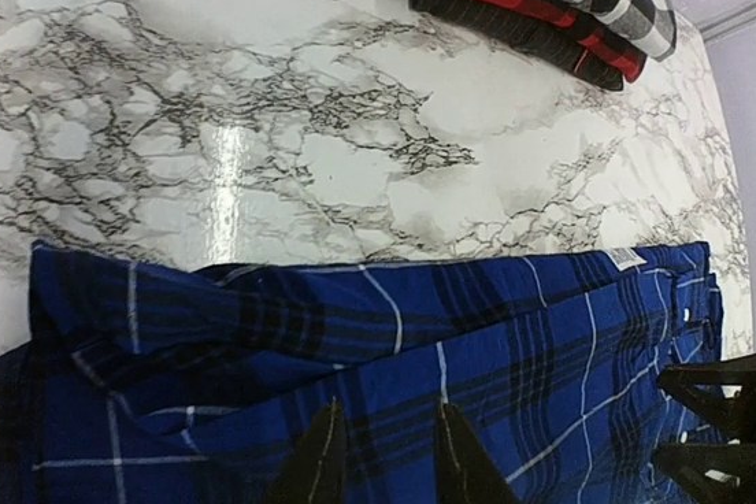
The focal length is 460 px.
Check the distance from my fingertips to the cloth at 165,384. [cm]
12.6

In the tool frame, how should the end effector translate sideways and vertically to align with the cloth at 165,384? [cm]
left 9.5; down 6.1

